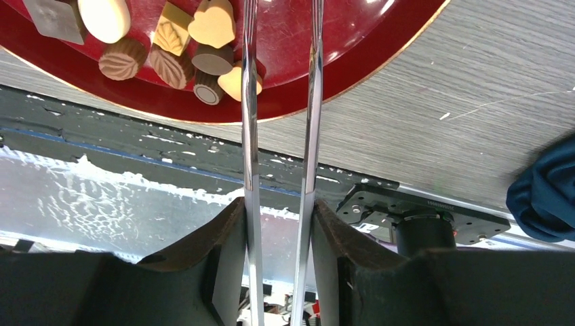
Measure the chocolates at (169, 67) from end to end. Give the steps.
Real size ~ 3.1 cm
Edges: (147, 61), (193, 75)
Size in the image = sqrt((193 - 147)**2 + (75 - 61)**2) = 48 px
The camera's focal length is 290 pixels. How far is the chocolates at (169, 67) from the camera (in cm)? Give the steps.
Distance from the camera = focal length * real size / size in the image = 290 * 3.1 / 48 = 18.7 cm
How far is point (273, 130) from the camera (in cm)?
26.5
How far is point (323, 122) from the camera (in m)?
0.25
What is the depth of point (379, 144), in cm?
26.5
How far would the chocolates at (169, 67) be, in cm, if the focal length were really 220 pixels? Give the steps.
Distance from the camera = focal length * real size / size in the image = 220 * 3.1 / 48 = 14.2 cm
